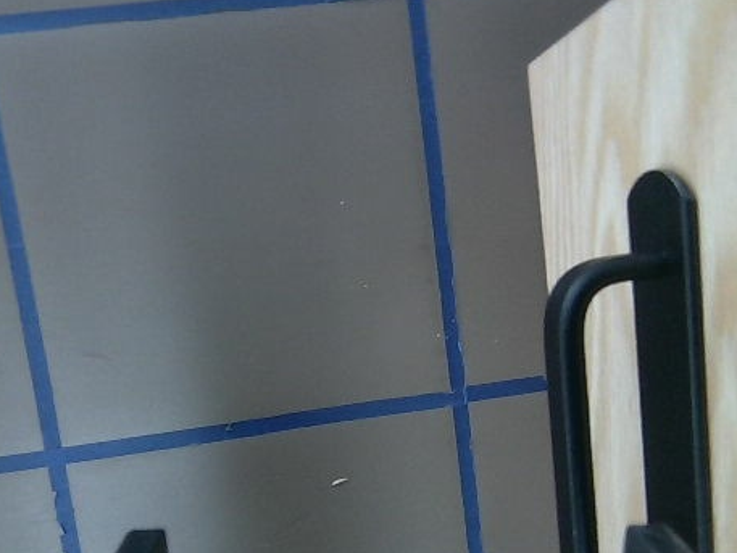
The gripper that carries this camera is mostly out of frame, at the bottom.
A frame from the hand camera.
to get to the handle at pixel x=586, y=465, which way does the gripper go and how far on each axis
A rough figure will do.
5 centimetres right, 0 centimetres up, 4 centimetres forward
